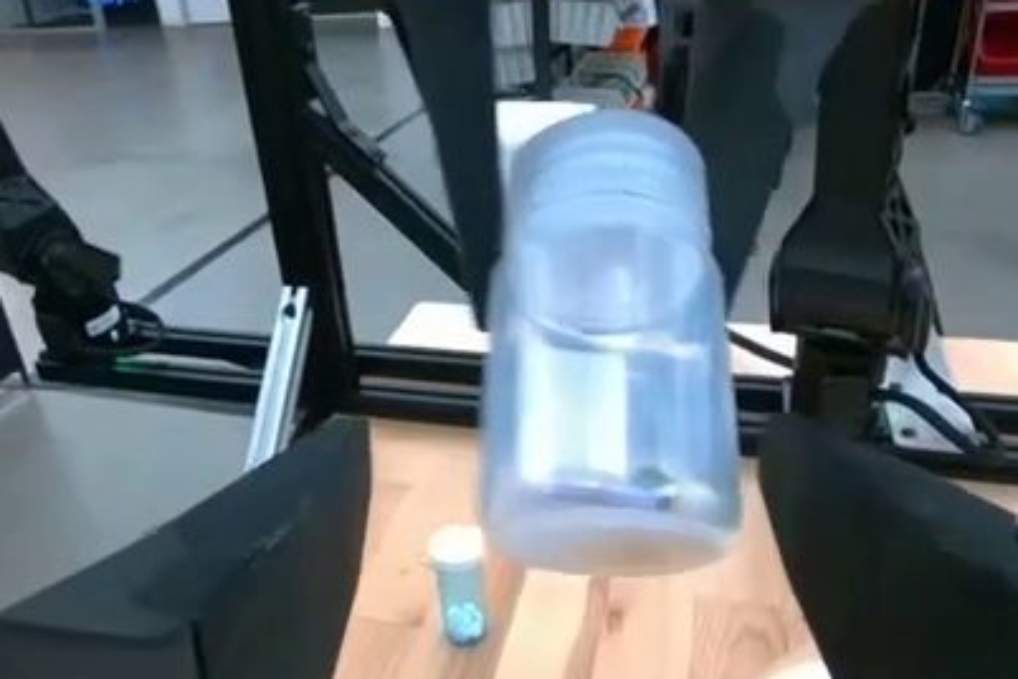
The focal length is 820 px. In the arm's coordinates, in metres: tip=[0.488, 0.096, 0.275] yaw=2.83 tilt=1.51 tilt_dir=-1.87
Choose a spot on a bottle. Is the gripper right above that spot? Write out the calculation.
Bottle: at (609, 388)
Going straight down, the gripper lands at: (562, 444)
Error right in the picture ≈ 0.006 m
Error up in the picture ≈ -0.003 m
Picture right, in the arm's axes = (cos(yaw), sin(yaw)) = (cos(2.83), sin(2.83)) = (-0.952, 0.307)
Picture up, in the arm's axes = (-sin(yaw), cos(yaw)) = (-0.307, -0.952)
Move = error right · picture right + error up · picture up = 0.006 · (-0.952, 0.307) + (-0.003) · (-0.307, -0.952) = (-0.005, 0.005) m
Target = tip + move = (0.488, 0.096) + (-0.005, 0.005) = (0.483, 0.101) m
Length of the move = √((-0.005)² + 0.005²) = 0.007 m
Lined up (within 0.02 m)? 0.007 < 0.02, so yes
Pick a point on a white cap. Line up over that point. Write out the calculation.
White cap: at (457, 551)
Going straight down, the gripper lands at: (562, 444)
Error right in the picture ≈ -0.043 m
Error up in the picture ≈ 0.221 m, after correcting for the viewing angle (in raw pixels, the point is below the landing spot)
Picture right, in the arm's axes = (cos(yaw), sin(yaw)) = (cos(2.83), sin(2.83)) = (-0.952, 0.307)
Picture up, in the arm's axes = (-sin(yaw), cos(yaw)) = (-0.307, -0.952)
Move = error right · picture right + error up · picture up = -0.043 · (-0.952, 0.307) + 0.221 · (-0.307, -0.952) = (-0.027, -0.224) m
Target = tip + move = (0.488, 0.096) + (-0.027, -0.224) = (0.461, -0.128) m
Length of the move = √((-0.027)² + (-0.224)²) = 0.226 m
Lined up already (within 0.02 m)? 0.226 ≥ 0.02, so no
